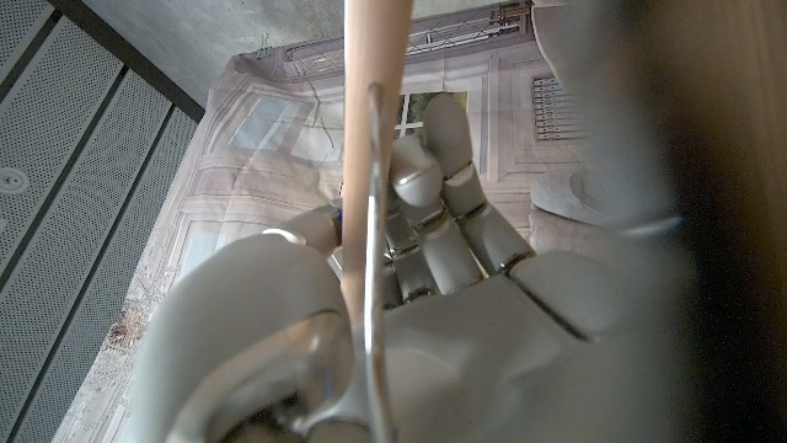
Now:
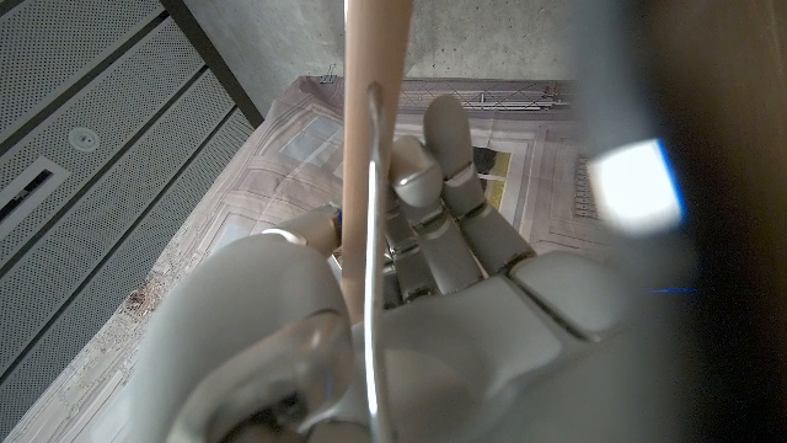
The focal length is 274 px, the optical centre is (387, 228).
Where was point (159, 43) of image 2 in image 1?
[61, 51]
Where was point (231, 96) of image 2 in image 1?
[165, 95]
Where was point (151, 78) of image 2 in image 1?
[65, 94]
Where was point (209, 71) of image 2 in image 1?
[131, 72]
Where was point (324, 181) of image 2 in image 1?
[283, 165]
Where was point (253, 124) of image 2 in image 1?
[197, 121]
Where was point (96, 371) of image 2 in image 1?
[97, 411]
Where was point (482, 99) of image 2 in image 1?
[429, 39]
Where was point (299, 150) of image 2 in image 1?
[249, 138]
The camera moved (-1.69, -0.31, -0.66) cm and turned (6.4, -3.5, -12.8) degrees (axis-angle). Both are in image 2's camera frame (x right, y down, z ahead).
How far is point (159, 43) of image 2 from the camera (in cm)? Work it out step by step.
Same point in image 1: (61, 51)
Lens distortion: small, but non-square pixels can throw off triangulation
Estimated depth ≈ 105.2 cm
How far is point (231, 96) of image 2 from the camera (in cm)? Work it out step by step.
Same point in image 1: (165, 95)
Lens distortion: small, but non-square pixels can throw off triangulation
Estimated depth ≈ 134.0 cm
